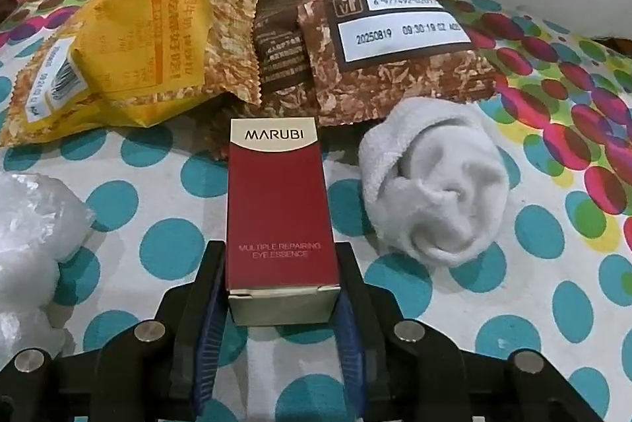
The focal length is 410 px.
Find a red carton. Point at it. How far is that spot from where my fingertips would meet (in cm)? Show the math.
Where the fingertips would meet: pixel (283, 262), depth ≈ 12.9 cm
Red carton: pixel (282, 269), depth ≈ 9.9 cm
Forward = object depth - fingertip depth = 9.9 - 12.9 = -3.0 cm
Right of the fingertips ≈ 0.0 cm
Down from the fingertips ≈ -0.7 cm
Distance = sqrt(forward^2 + right^2 + down^2) = sqrt((-3.0)^2 + 0.0^2 + (-0.7)^2) = 3.1 cm
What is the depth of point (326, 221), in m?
0.108
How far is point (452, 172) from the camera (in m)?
0.103
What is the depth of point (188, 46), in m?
0.137
